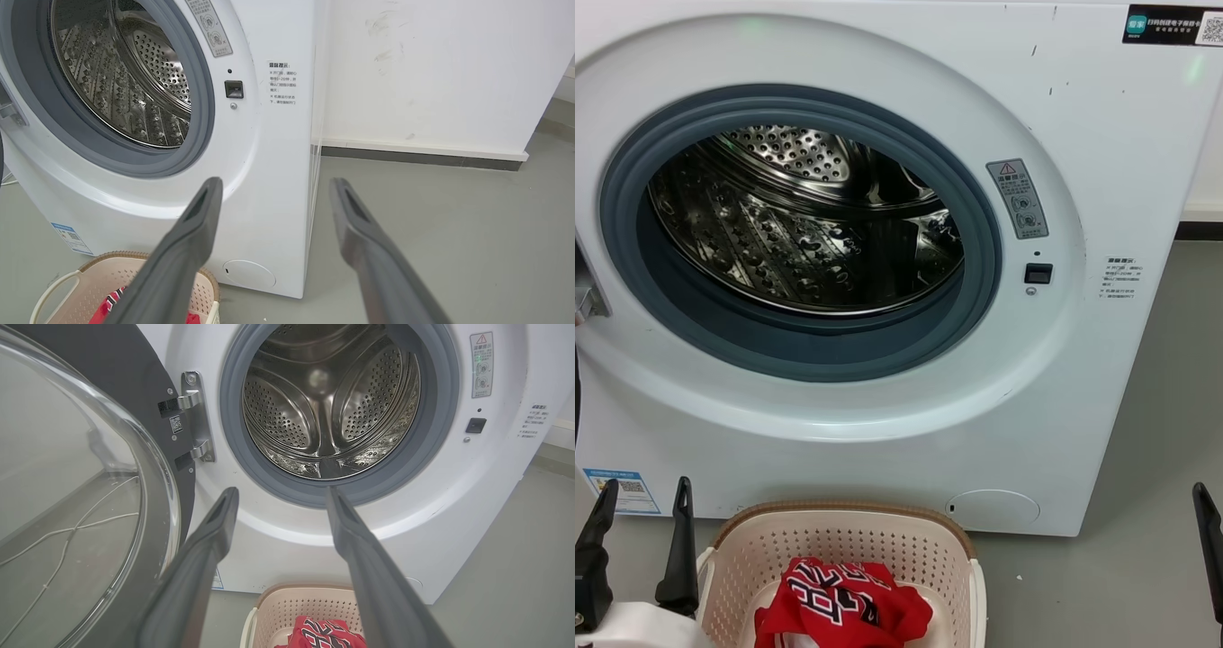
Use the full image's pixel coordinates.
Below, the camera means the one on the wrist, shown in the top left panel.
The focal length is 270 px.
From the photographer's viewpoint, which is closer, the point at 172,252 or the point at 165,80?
the point at 172,252

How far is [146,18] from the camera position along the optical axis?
2.218 ft

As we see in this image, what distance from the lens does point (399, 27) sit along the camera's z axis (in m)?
0.781

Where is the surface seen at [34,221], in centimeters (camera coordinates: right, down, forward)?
(-80.5, 18.8, 78.4)

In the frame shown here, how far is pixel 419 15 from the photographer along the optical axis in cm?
75.3

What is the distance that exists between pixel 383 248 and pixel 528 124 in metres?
1.076

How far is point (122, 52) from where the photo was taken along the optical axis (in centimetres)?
72.7

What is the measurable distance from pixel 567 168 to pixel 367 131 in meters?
0.724

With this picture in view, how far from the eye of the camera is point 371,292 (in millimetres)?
75

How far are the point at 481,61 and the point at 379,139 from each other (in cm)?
36.0

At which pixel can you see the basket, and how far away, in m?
(64, 305), 0.451 m

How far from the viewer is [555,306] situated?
0.582 m

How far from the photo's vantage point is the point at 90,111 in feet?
1.667

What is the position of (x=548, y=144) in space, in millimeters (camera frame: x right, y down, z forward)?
(1036, -70, 1096)

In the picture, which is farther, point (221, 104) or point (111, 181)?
point (111, 181)

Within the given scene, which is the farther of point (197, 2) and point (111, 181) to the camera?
point (111, 181)

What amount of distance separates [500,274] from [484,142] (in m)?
0.453

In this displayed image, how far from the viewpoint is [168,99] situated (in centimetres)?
77.0
